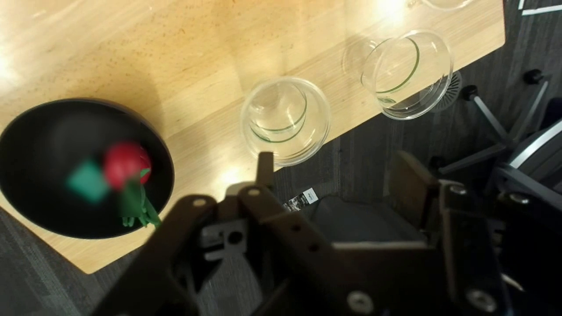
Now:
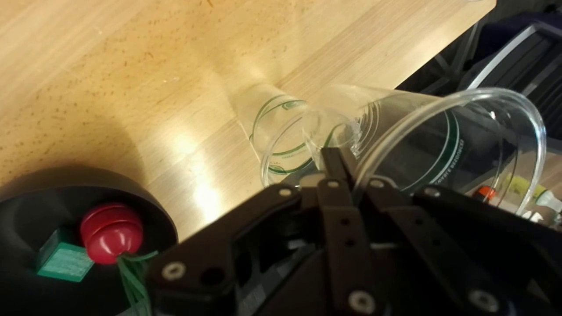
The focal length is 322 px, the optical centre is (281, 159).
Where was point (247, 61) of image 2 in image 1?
[259, 51]
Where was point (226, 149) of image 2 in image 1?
[232, 123]
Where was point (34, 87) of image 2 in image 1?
[99, 40]
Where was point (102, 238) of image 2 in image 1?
[118, 164]
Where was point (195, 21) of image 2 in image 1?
[220, 12]
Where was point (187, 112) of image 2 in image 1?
[204, 83]
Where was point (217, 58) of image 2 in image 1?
[234, 43]
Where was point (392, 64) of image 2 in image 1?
[394, 79]
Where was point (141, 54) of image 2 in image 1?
[176, 29]
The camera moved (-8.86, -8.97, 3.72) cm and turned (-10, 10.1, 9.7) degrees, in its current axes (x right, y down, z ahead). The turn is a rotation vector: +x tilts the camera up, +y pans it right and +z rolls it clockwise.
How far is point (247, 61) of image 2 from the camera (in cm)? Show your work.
In image 1: (259, 51)
Lens distortion: small
With the camera's turn undone = (259, 51) rotated by (10, -10.1, -9.7) degrees = (171, -10)
Parallax in x = 171 - 247 = -76 px
Pixels from centre = 171 - 281 = -110 px
Depth = (focal length × move right - pixels from centre × move ahead) / parallax = (322 × (-8.86) - (-110) × 3.72) / (-76) = (-2852.92 - (-409.2)) / (-76) = -2443.72 / (-76) = 32.2 cm
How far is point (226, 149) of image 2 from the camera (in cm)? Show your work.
In image 1: (232, 123)
Lens distortion: small
With the camera's turn undone = (232, 123) rotated by (10, -10.1, -9.7) degrees = (158, 76)
Parallax in y = 76 - 149 = -73 px
Pixels from centre = 76 - 159 = -83 px
Depth = (focal length × move down - pixels from centre × move ahead) / parallax = (322 × (-8.97) - (-83) × 3.72) / (-73) = (-2888.34 - (-308.76)) / (-73) = -2579.58 / (-73) = 35.3 cm
